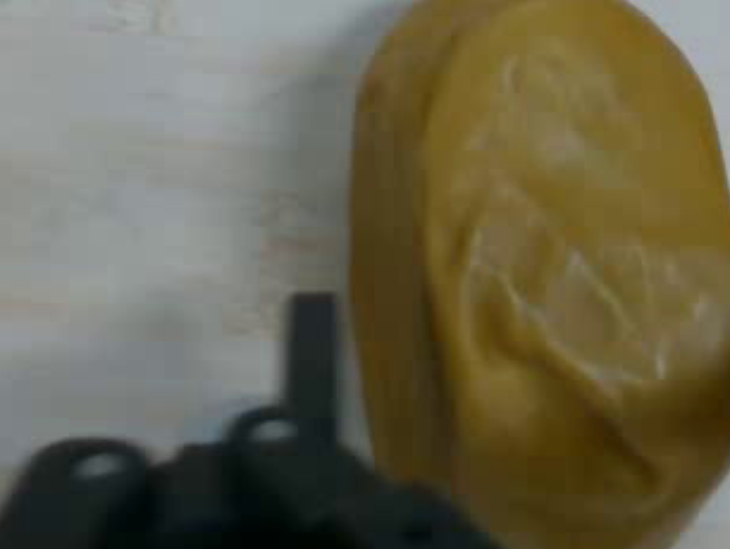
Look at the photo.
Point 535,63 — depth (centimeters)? approx. 19.6 centimeters
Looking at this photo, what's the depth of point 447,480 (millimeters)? approx. 194 millimeters
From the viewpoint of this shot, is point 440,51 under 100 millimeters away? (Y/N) N
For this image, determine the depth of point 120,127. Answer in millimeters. approx. 238 millimeters
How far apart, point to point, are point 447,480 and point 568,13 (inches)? approx. 2.6 inches
